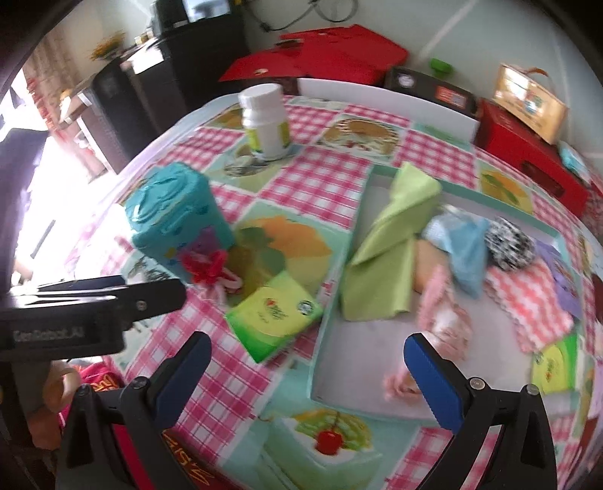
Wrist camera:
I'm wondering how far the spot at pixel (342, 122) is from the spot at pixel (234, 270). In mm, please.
Approx. 297 mm.
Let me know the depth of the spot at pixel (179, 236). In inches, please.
Approx. 6.2 in.
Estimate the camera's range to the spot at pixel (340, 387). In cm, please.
Approx. 15.2 cm.
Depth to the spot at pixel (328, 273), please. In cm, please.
Approx. 20.2 cm.
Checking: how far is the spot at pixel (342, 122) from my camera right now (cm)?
Approx. 32.9 cm.
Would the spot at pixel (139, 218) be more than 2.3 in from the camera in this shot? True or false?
True.
